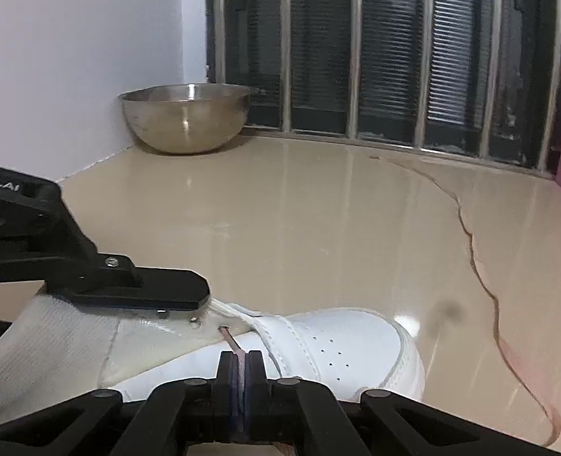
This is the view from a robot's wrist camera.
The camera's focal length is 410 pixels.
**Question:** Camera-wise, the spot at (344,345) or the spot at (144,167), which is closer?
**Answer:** Looking at the spot at (344,345) and the spot at (144,167), what sits nearer the lens is the spot at (344,345).

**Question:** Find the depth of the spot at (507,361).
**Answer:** The spot at (507,361) sits 24.9 cm from the camera.

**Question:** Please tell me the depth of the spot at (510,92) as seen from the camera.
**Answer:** The camera's distance to the spot at (510,92) comes out to 70.1 cm.

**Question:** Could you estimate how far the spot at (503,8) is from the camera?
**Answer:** The depth of the spot at (503,8) is 60.6 cm.

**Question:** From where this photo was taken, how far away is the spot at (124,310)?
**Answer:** The spot at (124,310) appears at a camera distance of 15.6 cm.

